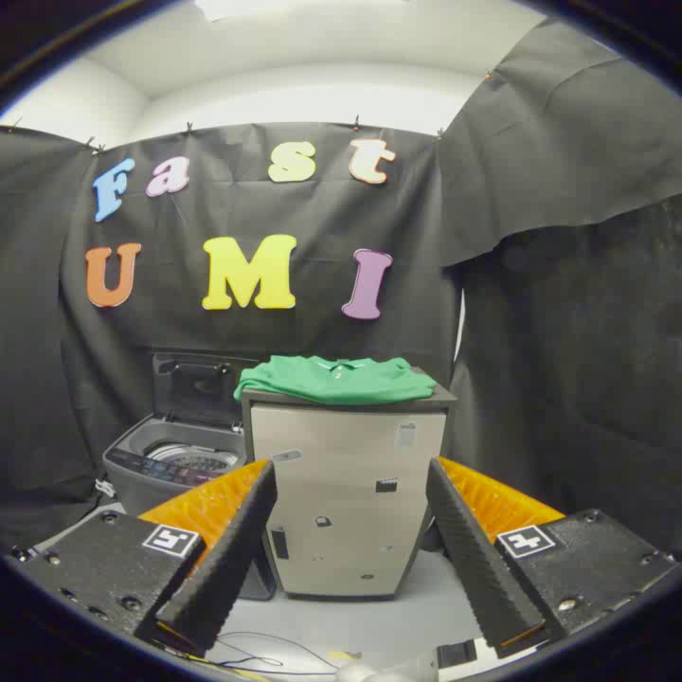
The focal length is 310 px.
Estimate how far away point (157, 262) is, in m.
1.01
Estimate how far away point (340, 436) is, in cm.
52.6
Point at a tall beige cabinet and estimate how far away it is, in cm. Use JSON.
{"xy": [344, 502], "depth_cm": 54.3}
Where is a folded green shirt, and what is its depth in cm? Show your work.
Pixel: (334, 379)
Endpoints: (240, 379), (437, 382)
Size in the image = sqrt((437 - 240)^2 + (382 - 379)^2) = 197 px
Real size: about 37.9 cm
Distance from the camera = focal length * real size / size in the image = 310 * 37.9 / 197 = 59.6 cm
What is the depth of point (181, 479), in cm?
53.4
